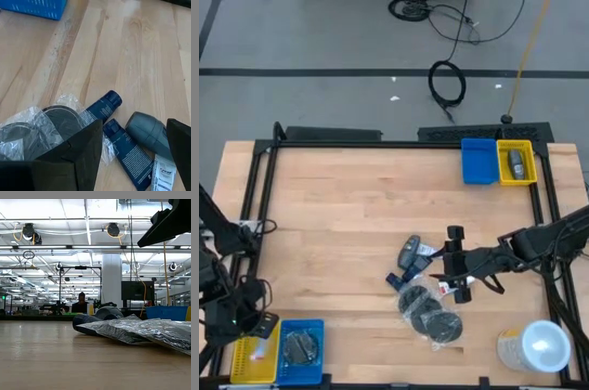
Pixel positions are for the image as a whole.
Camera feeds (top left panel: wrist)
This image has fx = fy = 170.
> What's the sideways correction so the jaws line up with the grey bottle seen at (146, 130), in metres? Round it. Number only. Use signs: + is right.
+0.03
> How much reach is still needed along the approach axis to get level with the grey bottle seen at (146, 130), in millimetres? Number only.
105
